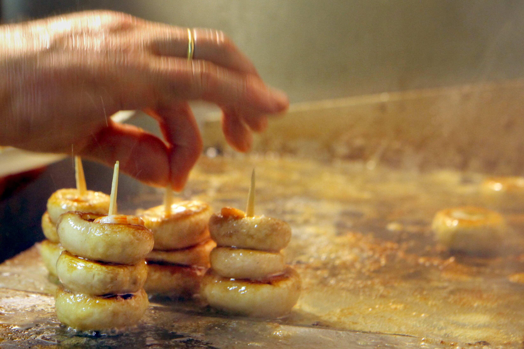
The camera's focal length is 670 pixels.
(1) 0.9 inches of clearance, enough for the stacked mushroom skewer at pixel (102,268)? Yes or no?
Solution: no
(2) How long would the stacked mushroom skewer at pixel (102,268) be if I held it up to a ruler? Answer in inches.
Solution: 3.6 inches
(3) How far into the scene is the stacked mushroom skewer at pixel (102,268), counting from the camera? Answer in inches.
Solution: 14.3 inches
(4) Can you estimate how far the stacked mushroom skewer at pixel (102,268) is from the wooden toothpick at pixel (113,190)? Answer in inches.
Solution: 1.7 inches
